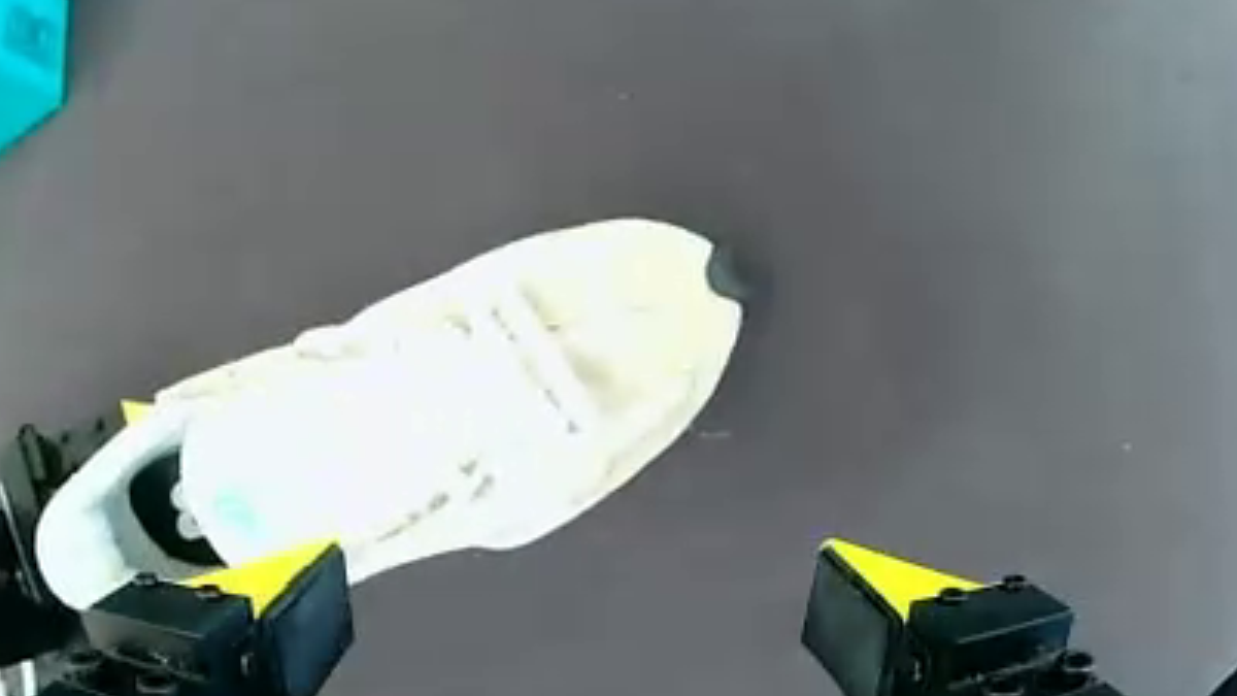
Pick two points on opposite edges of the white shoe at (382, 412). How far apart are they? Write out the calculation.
True span ~ 7.6 cm
Endpoints: (346, 326), (441, 552)
Span in pixels = sqrt((441 - 346)**2 + (552 - 326)**2) = 245 px
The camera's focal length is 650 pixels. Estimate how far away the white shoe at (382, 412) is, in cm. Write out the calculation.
Depth = focal length * true span / span in pixels = 650 * 7.6 / 245 = 20.2 cm
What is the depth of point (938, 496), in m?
0.265
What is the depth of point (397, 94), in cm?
28.9
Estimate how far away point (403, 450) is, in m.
0.188
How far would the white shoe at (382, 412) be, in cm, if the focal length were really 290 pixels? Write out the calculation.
Depth = focal length * true span / span in pixels = 290 * 7.6 / 245 = 9.0 cm
